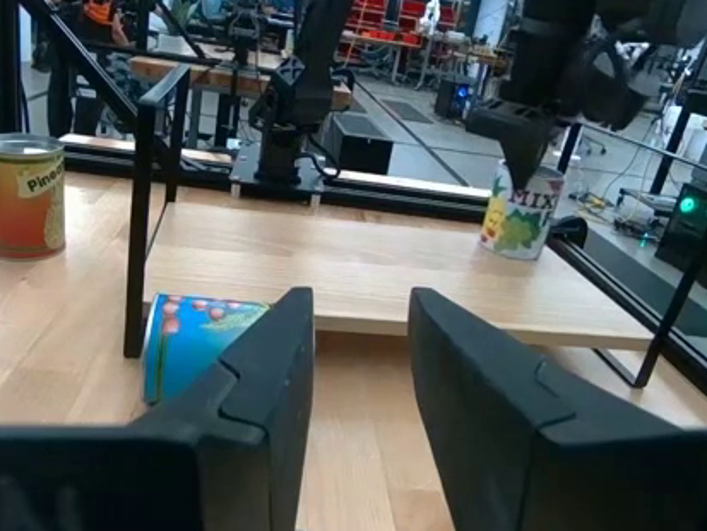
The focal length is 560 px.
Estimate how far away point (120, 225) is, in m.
0.596
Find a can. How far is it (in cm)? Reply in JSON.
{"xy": [19, 156], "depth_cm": 45.7}
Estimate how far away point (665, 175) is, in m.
3.573
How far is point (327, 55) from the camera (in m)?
0.683
